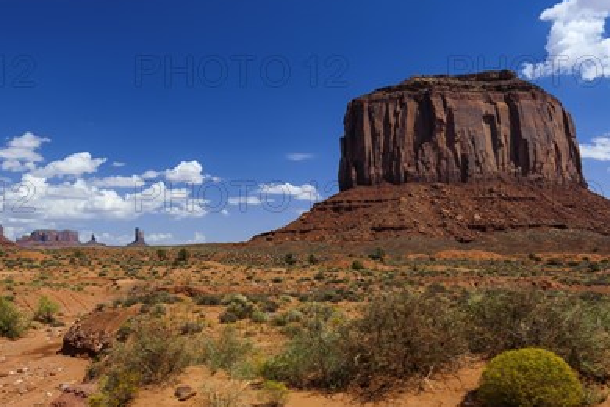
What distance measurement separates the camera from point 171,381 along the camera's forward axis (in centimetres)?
859

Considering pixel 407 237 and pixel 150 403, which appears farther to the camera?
pixel 407 237

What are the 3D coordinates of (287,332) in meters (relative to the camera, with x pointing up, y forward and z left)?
(-3.47, 13.02, 0.48)

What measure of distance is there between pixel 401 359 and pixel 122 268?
35065 millimetres

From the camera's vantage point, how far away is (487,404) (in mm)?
6454

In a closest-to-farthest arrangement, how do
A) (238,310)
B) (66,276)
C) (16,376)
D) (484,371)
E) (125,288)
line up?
(484,371) → (16,376) → (238,310) → (125,288) → (66,276)

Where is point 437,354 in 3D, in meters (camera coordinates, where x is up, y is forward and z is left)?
(-2.34, 7.58, -2.04)

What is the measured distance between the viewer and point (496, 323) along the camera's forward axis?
8159 mm

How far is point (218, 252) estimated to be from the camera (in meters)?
65.9

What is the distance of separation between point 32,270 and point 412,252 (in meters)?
41.5

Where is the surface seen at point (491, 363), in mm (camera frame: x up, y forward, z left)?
(-2187, 6676, -2530)

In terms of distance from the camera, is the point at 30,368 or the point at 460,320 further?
the point at 30,368

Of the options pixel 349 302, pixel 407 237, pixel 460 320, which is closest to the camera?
pixel 460 320

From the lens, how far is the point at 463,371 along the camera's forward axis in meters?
7.55

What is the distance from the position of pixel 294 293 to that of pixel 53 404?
1501cm

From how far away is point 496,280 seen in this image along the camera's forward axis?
93.6 feet

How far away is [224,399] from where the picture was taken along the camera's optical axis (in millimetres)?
6995

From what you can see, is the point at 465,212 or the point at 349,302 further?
the point at 465,212

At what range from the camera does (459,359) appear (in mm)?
7729

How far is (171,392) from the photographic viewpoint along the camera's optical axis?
26.9ft

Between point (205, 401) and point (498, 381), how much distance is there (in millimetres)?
4226

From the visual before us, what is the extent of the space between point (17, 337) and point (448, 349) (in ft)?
51.0

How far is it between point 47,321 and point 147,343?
13.2m
